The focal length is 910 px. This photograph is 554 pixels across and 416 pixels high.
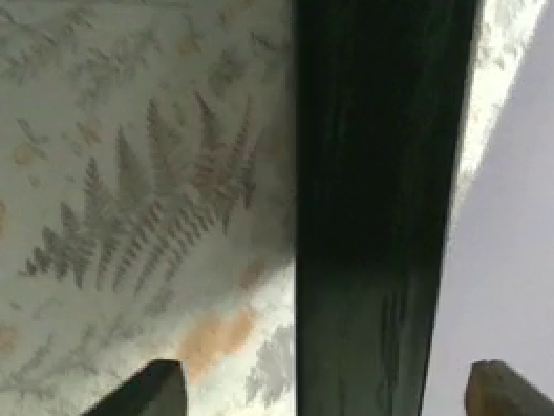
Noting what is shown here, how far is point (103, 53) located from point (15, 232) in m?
0.074

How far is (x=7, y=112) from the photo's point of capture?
0.318 meters

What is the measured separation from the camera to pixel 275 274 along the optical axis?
53.7cm

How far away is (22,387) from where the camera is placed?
0.384 meters

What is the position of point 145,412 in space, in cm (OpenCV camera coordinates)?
(-1.6, 2.6, 11.4)

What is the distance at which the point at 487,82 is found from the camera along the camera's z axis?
2.370 ft

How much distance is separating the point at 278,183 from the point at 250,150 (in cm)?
4.3

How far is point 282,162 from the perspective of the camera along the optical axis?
48.8cm

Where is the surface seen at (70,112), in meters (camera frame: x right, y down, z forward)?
(-0.075, -0.035, 0.342)

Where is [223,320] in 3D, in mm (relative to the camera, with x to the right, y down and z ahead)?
(-29, 63, 509)

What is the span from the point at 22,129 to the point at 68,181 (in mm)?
37

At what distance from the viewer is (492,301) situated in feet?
2.832

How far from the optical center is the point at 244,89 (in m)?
0.432

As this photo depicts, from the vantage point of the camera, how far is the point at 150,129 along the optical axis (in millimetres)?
385

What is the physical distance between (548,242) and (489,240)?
5.7 centimetres

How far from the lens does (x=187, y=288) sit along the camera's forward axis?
0.463 metres

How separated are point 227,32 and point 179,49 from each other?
0.032 meters
